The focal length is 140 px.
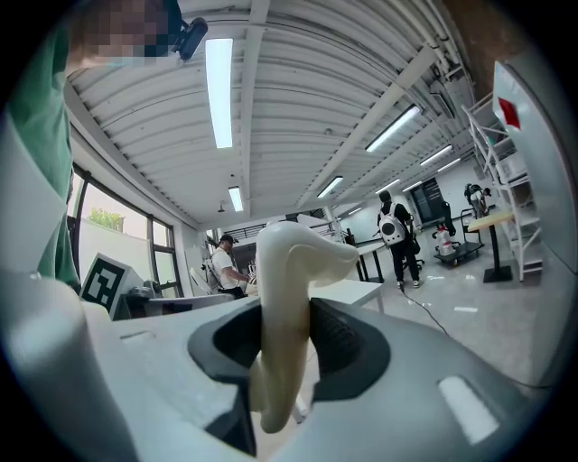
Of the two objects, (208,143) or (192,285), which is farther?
(192,285)

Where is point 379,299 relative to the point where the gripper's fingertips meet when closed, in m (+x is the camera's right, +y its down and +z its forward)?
(0.567, 0.388, 0.606)

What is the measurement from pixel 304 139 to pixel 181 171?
220.5 cm

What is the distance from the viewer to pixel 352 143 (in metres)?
2.169

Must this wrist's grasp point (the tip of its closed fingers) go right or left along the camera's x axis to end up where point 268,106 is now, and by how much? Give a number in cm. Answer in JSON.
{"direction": "left", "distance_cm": 27.1}

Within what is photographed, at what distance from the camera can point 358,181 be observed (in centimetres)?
437.3

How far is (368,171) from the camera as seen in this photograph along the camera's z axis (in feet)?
12.780

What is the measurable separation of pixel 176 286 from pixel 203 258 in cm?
98.9

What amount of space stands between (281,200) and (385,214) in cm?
326.2

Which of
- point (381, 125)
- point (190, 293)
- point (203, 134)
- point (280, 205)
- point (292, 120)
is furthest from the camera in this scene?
point (280, 205)

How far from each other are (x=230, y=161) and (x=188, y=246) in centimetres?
267.3

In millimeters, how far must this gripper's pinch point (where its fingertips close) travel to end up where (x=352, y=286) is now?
973

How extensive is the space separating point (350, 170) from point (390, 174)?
1951mm

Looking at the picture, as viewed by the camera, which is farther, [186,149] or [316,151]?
[316,151]

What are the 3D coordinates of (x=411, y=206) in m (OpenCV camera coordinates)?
(4.998, -0.967, 4.513)

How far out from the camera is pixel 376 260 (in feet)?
7.833

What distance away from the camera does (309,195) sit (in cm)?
422.0

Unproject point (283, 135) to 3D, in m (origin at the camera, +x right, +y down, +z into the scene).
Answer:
(-0.125, -1.489, 1.906)

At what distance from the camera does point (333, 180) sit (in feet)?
10.565

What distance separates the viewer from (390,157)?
10.029 ft

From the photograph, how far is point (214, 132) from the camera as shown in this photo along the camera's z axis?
114.9cm

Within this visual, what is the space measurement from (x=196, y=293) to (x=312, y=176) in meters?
4.210

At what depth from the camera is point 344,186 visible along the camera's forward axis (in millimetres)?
4634

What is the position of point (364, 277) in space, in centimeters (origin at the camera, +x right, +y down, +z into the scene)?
(167.7, 110.1, 279.1)

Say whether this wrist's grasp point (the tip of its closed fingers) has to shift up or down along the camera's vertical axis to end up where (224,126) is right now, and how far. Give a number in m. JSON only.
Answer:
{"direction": "up", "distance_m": 1.124}

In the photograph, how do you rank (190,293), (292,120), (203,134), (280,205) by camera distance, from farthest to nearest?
1. (280,205)
2. (190,293)
3. (292,120)
4. (203,134)
